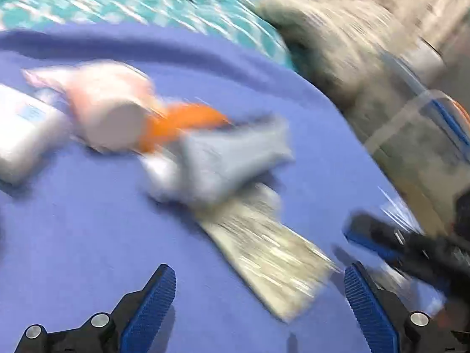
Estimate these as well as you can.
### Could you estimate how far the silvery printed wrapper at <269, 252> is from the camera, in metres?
Close to 0.187 metres.

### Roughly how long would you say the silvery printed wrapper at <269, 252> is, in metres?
0.101 metres end to end.

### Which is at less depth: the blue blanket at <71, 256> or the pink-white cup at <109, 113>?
The blue blanket.

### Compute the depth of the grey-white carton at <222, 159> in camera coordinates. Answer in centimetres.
Maybe 16.0 centimetres.

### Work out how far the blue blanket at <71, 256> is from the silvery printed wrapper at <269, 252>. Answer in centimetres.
13.6 centimetres or so.

